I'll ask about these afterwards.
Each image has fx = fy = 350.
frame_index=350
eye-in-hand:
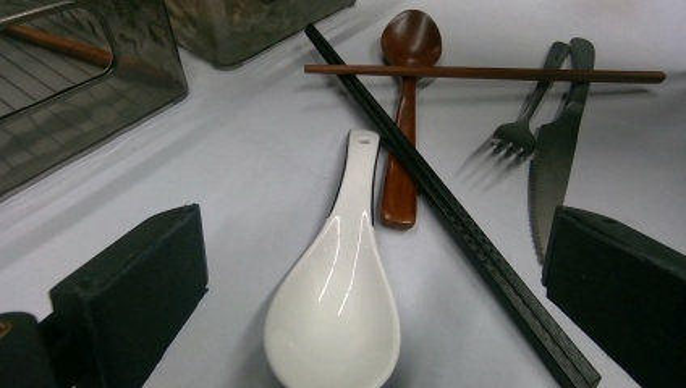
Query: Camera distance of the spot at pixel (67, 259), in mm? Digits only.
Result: 135
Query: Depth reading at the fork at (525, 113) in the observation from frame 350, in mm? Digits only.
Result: 217
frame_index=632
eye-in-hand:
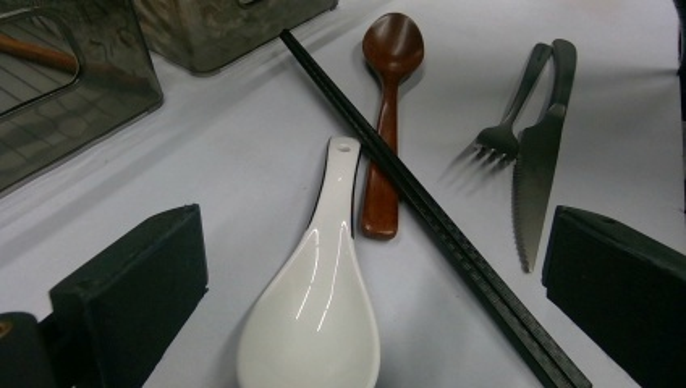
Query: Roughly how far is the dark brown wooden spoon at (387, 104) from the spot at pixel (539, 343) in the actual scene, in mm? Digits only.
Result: 136
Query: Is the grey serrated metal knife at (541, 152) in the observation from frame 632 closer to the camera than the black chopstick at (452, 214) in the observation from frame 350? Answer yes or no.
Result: No.
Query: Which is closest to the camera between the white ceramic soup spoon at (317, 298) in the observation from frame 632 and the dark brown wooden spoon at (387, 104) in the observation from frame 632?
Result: white ceramic soup spoon
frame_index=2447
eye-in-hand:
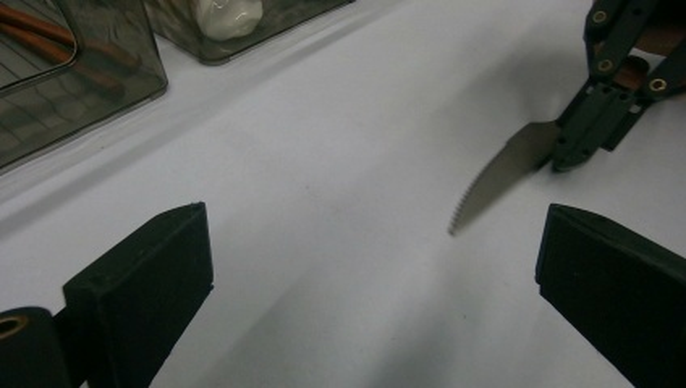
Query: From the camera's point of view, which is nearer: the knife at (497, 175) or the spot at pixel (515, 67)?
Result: knife at (497, 175)
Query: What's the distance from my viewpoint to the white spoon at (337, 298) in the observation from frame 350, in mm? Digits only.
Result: 122
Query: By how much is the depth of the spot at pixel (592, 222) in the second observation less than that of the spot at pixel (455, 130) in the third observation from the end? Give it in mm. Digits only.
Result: 131
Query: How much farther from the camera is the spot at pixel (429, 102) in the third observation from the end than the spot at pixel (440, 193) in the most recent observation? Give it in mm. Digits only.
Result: 56
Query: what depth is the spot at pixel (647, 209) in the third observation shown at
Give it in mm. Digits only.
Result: 169
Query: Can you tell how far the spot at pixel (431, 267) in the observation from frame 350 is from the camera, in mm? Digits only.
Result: 146
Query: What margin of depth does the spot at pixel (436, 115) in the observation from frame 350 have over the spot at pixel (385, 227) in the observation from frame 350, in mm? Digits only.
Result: 54
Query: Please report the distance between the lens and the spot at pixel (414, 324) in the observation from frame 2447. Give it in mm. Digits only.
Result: 124
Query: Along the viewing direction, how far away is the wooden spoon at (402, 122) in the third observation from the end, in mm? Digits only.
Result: 191
